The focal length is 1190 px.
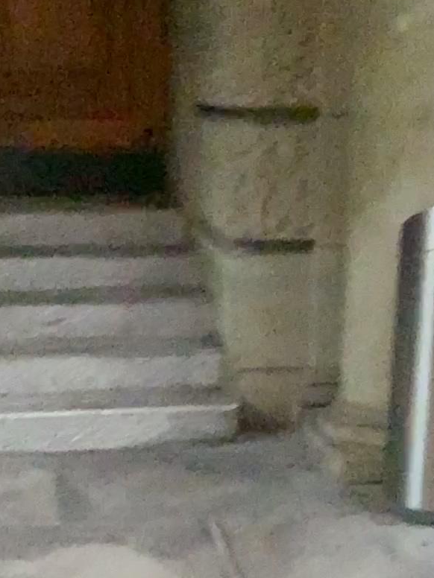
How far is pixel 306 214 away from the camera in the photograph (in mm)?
4567

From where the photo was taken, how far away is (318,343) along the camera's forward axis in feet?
15.0

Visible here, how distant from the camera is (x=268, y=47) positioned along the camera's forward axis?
4585mm

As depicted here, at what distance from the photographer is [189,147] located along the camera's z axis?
505 centimetres

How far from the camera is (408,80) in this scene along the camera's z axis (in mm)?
4083

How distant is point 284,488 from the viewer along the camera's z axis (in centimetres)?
425

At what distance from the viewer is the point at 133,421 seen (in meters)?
4.65

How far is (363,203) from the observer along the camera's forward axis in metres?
4.13

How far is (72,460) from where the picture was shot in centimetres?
443
